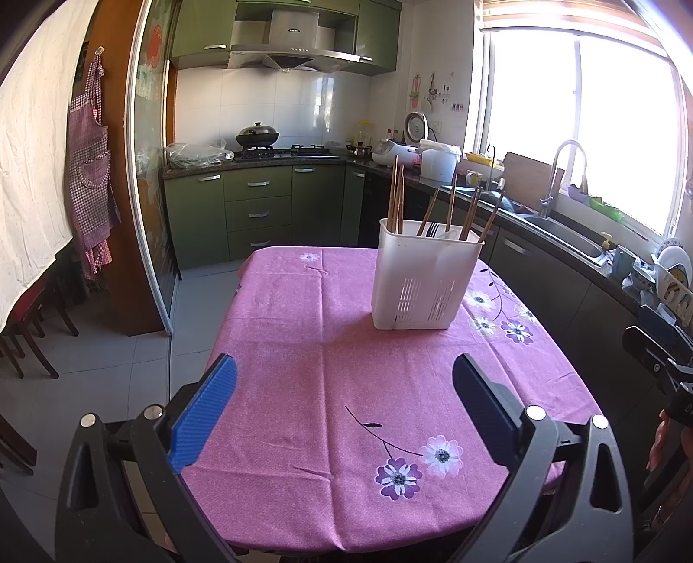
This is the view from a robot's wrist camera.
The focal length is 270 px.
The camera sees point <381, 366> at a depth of 0.34 meters.
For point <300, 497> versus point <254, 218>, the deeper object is point <254, 218>.
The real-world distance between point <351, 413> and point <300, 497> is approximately 0.12 meters.
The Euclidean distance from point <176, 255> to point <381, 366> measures 1.78 meters.
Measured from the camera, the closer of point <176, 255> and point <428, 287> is point <428, 287>.
